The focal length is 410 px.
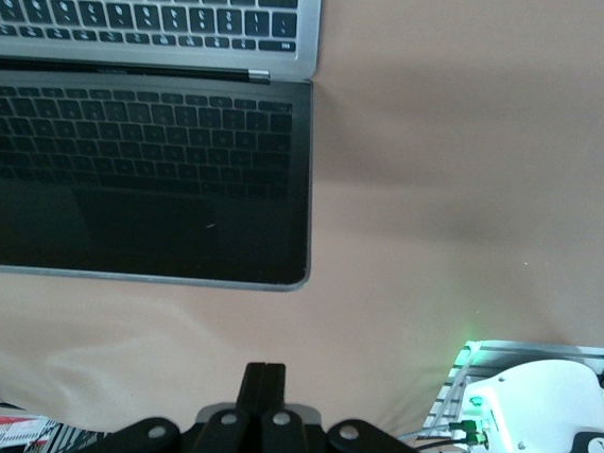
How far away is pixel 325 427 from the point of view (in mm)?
604

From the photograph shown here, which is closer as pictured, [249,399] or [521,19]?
[249,399]

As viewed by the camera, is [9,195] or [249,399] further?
[9,195]

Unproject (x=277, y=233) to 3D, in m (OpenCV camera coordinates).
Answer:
(-0.010, 0.003, 0.173)

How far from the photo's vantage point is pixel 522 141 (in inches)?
13.35

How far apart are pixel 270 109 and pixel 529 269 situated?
0.318 m

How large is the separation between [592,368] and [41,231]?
0.617m

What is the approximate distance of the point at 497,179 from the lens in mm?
360

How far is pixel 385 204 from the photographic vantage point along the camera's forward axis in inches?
14.82

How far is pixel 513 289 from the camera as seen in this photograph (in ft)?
1.430

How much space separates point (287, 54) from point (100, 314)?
14.14 inches

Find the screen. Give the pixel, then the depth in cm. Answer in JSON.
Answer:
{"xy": [134, 185], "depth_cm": 19.3}

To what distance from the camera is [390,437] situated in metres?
0.106

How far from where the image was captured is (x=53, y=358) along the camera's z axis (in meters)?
0.515

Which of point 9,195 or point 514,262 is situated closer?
point 9,195

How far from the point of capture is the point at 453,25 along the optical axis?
29.0cm

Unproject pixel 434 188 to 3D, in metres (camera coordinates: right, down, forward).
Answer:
(0.117, -0.034, 0.366)

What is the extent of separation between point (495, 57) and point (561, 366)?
1.247ft
